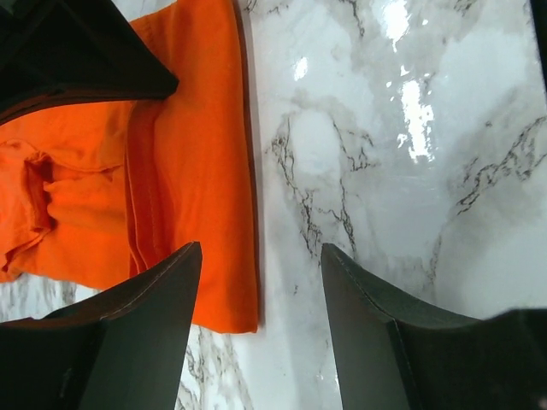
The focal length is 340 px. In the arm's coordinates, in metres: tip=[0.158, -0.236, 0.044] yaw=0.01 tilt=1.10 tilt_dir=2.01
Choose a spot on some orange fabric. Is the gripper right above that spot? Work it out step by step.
Orange fabric: pixel (113, 184)
Spot straight below the gripper: (300, 248)
Error right in the image ≈ -0.173 m
Error up in the image ≈ 0.048 m
Image right, in the arm's axes = (cos(yaw), sin(yaw)) = (cos(0.01), sin(0.01)) = (1.000, 0.010)
Image up, in the arm's axes = (-sin(yaw), cos(yaw)) = (-0.010, 1.000)
Move = error right × image right + error up × image up = -0.173 × (1.000, 0.010) + 0.048 × (-0.010, 1.000) = (-0.173, 0.046) m
Goal = tip + move = (0.158, -0.236) + (-0.173, 0.046) = (-0.015, -0.190) m
Length of the move = √((-0.173)² + 0.046²) = 0.179 m
Lined up (within 0.02 m)? 0.179 ≥ 0.02, so no
